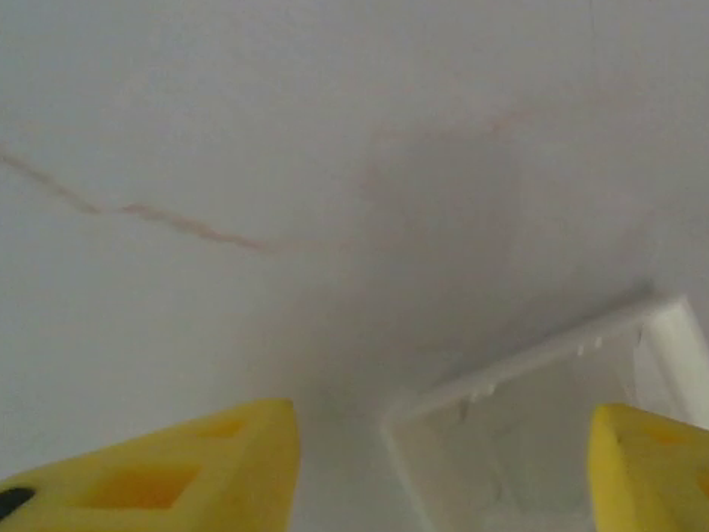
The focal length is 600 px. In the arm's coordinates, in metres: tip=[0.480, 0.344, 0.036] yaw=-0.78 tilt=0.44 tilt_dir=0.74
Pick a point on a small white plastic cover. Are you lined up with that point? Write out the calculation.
Small white plastic cover: pixel (537, 473)
Where the gripper would land: (441, 400)
Offset right in the image ≈ 0.018 m
Offset up in the image ≈ -0.014 m
Image right, in the arm's axes = (cos(yaw), sin(yaw)) = (cos(-0.78), sin(-0.78)) = (0.711, -0.703)
Image up, in the arm's axes = (-sin(yaw), cos(yaw)) = (0.703, 0.711)
Move = offset right * image right + offset up * image up = 0.018 * (0.711, -0.703) + (-0.014) * (0.703, 0.711) = (0.003, -0.023) m
Goal = tip + move = (0.480, 0.344) + (0.003, -0.023) = (0.483, 0.321) m
Distance to move = sqrt(0.003^2 + (-0.023)^2) = 0.023 m
Lined up (within 0.02 m)? 0.023 >= 0.02, so no
